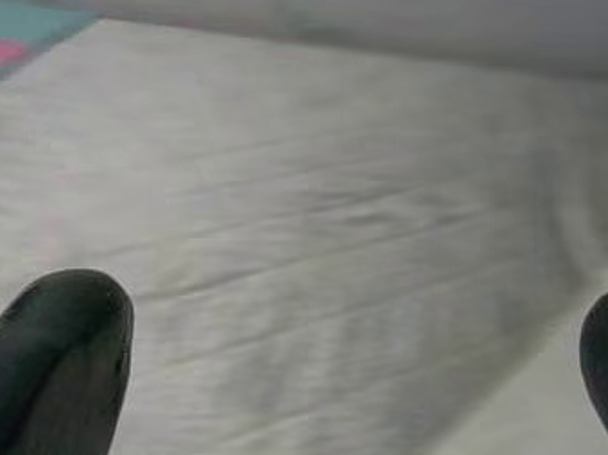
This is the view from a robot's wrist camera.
From where the picture was taken, the sheet @ [275, 249] is about 80.2 centimetres away.
The depth of the surface at [298, 289] is 74.1 centimetres.
Checking the surface at [183, 208] against the surface at [92, 144], the farther from the camera turns out to be the surface at [92, 144].
The surface at [101, 378] sits 8.8 centimetres from the camera.
Between the surface at [307, 450] and the surface at [51, 122], the one lying at greater depth is the surface at [51, 122].
Relative to the camera, the surface at [165, 357] sits at a depth of 63.9 centimetres.
Measured point to point, the surface at [101, 378] and the sheet @ [275, 249] are 71.4 centimetres apart.
The real-world distance between the surface at [51, 122] and the surface at [165, 357] is approximately 54.2 centimetres.
